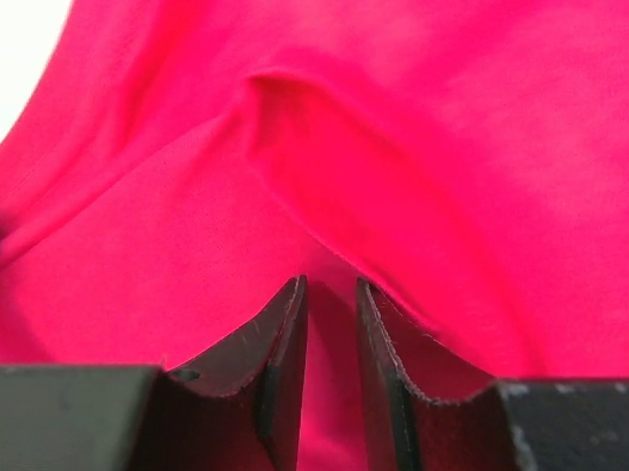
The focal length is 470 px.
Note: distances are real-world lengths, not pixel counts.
Going straight from point (371, 322) to point (319, 161) covers 62 millimeters.
The straight-line distance between point (54, 55) and point (136, 104) is 32 millimeters.
Measured from the camera, the farther of point (371, 322) and point (233, 84) is point (233, 84).
From where the picture was taken, point (136, 104) is about 164 millimeters away.
